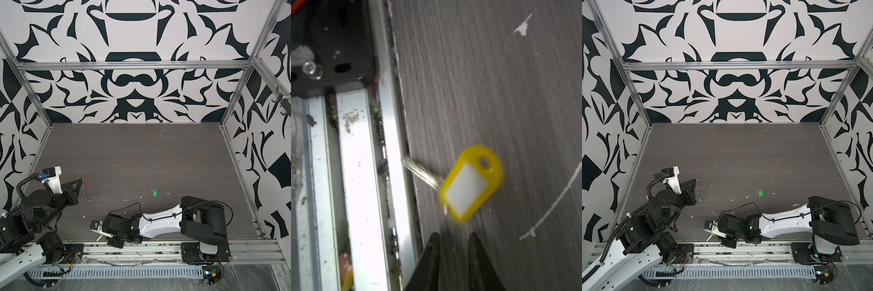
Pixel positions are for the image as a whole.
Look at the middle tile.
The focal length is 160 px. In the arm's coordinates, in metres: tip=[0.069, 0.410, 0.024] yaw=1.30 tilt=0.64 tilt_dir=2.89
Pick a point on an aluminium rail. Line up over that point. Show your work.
Aluminium rail: pixel (359, 176)
Spot straight below the gripper: (453, 233)
Gap right in the image ≈ -0.063 m
Gap up in the image ≈ 0.035 m
Image right, in the arm's axes = (cos(yaw), sin(yaw)) = (cos(1.30), sin(1.30)) = (0.267, 0.964)
Image up, in the arm's axes = (-sin(yaw), cos(yaw)) = (-0.964, 0.267)
Move = gap right · image right + gap up · image up = -0.063 · (0.267, 0.964) + 0.035 · (-0.964, 0.267) = (-0.051, -0.051) m
New position = tip + move = (0.069, 0.410) + (-0.051, -0.051) = (0.018, 0.359) m
Length of the move = √((-0.051)² + (-0.051)²) = 0.072 m
Lined up to begin with (within 0.02 m)? 0.072 ≥ 0.02, so no
